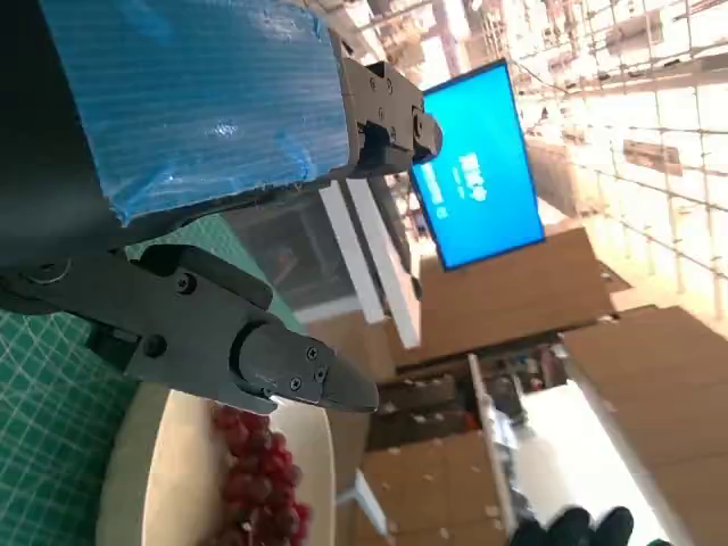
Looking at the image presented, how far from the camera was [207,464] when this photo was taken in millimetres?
343

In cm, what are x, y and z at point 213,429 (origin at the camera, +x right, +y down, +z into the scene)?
(-12.2, 12.6, 36.4)

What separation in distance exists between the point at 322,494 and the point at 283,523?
0.287 feet

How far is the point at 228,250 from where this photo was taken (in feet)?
1.59

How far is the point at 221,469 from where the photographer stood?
1.175ft

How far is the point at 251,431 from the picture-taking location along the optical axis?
35.3 centimetres

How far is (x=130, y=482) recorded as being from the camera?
239mm

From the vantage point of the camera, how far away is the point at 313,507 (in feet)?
1.33

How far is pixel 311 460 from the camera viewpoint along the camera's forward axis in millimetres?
430

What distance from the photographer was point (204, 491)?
33.0cm

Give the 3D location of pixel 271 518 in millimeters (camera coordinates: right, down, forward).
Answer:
(-68, 181, 331)

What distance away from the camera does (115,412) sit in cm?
28.3

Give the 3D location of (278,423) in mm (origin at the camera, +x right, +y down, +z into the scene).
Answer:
(-84, 147, 442)
